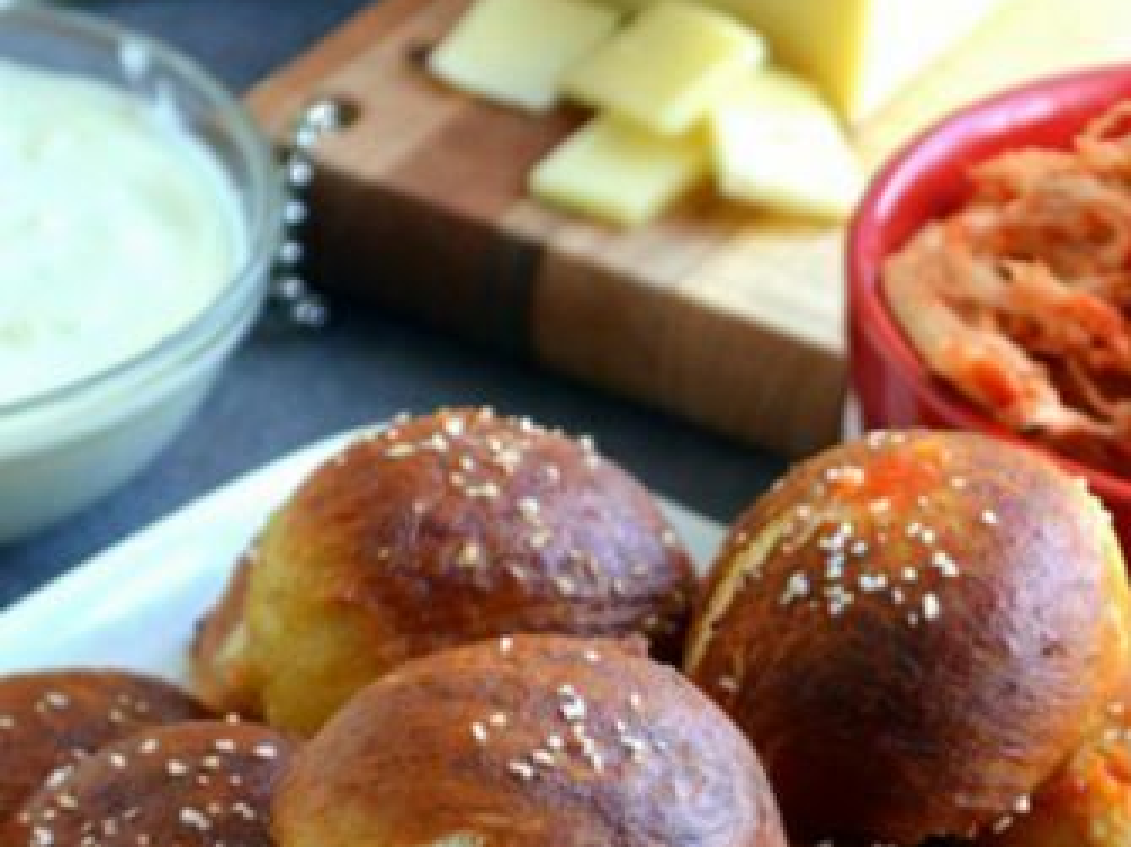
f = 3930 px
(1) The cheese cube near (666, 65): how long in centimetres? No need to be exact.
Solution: 3 centimeters
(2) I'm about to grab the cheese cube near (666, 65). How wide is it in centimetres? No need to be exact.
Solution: 2 centimeters
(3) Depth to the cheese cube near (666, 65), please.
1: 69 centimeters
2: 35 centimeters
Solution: 1
